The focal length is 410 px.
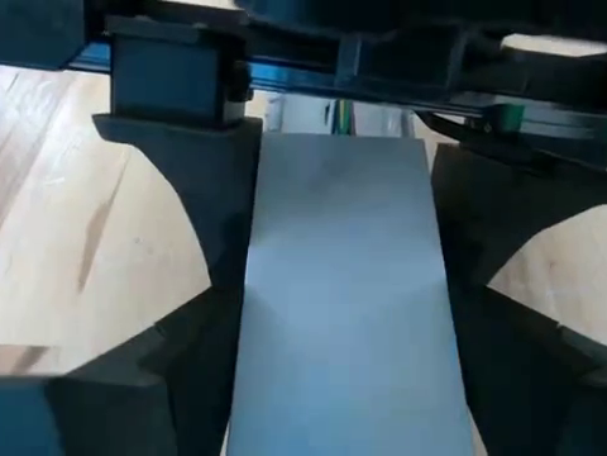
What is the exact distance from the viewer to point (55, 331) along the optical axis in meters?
0.124

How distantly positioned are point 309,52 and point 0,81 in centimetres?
17.8

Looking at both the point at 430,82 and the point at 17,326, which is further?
the point at 17,326

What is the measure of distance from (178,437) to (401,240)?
0.062 meters

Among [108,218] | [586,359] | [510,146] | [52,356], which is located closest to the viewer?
[586,359]

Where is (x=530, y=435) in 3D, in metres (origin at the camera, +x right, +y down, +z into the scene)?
(0.040, 0.036, 0.071)

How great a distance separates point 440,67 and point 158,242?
0.112 metres

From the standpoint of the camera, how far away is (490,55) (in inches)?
3.07

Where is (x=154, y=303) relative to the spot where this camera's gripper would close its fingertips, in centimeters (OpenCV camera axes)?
(-5.9, 0.6, 2.2)

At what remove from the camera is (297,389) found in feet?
0.276

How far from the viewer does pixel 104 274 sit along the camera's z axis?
0.136 meters

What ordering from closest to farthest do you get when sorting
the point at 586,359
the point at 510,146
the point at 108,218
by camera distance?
the point at 586,359 < the point at 510,146 < the point at 108,218

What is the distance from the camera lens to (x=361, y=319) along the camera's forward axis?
9.0 cm

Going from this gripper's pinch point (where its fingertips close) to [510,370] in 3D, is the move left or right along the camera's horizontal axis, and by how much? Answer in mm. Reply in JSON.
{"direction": "right", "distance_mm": 27}

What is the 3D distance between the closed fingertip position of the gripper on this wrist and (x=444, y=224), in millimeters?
35

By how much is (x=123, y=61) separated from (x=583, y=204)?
0.087 meters

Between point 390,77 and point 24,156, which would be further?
point 24,156

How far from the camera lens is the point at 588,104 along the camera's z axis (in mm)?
80

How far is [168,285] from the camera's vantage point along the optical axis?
13.5 cm

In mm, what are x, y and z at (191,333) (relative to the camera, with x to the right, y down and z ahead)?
(-19, 18, 71)

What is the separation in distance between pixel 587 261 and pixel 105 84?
0.685 ft

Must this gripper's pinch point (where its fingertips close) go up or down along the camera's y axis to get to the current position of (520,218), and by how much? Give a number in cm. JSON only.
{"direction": "up", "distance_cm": 2.0}

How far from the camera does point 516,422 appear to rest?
0.075 meters

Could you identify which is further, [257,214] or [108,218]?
[108,218]

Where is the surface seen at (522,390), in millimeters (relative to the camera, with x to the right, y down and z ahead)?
(39, 29, 72)

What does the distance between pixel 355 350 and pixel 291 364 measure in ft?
0.046

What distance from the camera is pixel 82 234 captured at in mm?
145
